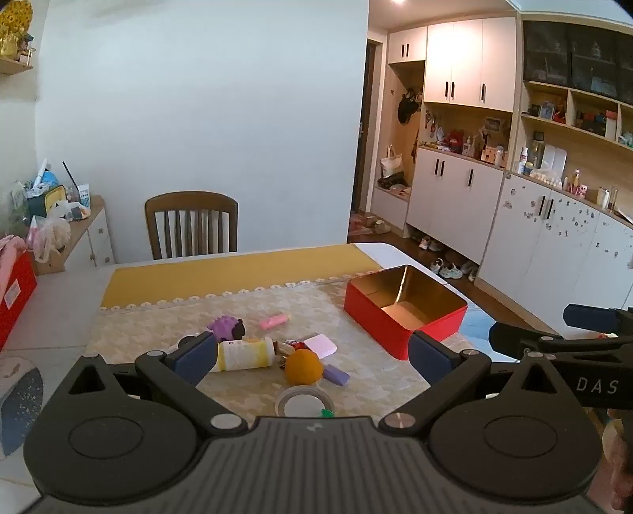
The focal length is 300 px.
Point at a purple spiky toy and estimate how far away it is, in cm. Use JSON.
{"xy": [226, 327], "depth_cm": 44.3}
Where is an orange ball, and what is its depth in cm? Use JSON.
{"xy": [304, 366], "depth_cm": 38.8}
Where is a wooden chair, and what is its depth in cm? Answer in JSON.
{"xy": [192, 223], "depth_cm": 127.8}
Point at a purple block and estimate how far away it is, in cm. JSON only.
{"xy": [336, 375], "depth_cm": 41.1}
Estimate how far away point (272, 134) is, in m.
1.269
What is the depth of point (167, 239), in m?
1.247
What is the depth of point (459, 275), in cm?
225.0
